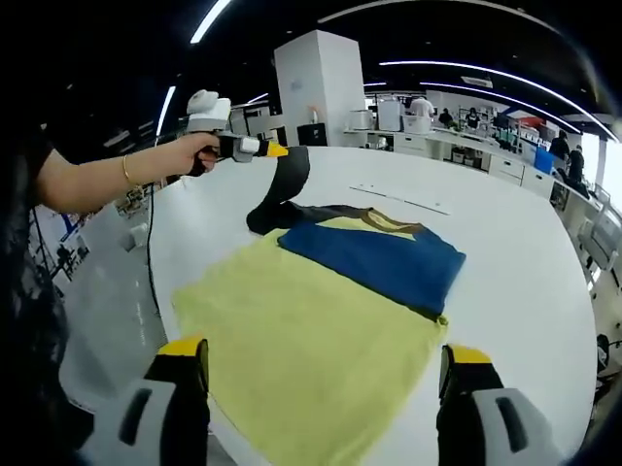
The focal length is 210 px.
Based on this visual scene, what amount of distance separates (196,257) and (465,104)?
22.316 ft

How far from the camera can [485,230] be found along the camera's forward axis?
0.346 m

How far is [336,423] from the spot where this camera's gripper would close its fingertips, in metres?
0.106

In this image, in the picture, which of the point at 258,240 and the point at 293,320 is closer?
the point at 293,320

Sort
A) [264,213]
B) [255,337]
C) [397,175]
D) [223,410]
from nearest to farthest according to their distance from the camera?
[223,410] → [255,337] → [264,213] → [397,175]

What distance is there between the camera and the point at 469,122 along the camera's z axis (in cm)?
345.6

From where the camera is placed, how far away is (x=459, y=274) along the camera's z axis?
10.46 inches

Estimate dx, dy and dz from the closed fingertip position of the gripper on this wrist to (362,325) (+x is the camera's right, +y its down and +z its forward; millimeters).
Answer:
(37, 35, 98)

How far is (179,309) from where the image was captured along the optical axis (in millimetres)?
268

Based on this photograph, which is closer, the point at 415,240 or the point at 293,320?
the point at 293,320

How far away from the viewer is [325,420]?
142 millimetres

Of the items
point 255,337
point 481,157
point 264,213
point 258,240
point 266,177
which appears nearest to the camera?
point 255,337

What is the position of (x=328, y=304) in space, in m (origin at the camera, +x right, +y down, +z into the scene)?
(0.011, 0.071, 0.257)

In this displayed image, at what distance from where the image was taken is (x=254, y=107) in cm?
475.2

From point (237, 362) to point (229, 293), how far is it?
118 millimetres

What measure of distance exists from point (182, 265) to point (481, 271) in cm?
56.5

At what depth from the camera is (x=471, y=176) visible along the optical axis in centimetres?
63.3

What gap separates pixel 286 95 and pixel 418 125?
6.767ft

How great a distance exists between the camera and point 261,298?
0.909 ft

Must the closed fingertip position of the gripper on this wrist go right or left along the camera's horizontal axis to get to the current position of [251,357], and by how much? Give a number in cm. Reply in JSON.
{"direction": "left", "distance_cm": 9.1}

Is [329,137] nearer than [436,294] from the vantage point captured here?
No

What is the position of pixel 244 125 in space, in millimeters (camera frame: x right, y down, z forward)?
(-2229, -3606, 4938)

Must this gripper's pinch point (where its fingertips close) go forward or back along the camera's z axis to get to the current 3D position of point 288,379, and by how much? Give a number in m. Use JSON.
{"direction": "forward", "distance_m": 0.054}

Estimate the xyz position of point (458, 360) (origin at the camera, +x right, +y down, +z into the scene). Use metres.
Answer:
(0.068, 0.055, 0.073)

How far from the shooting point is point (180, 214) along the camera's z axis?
61.6 centimetres

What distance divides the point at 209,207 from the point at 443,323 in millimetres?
694

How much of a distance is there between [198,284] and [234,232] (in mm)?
165
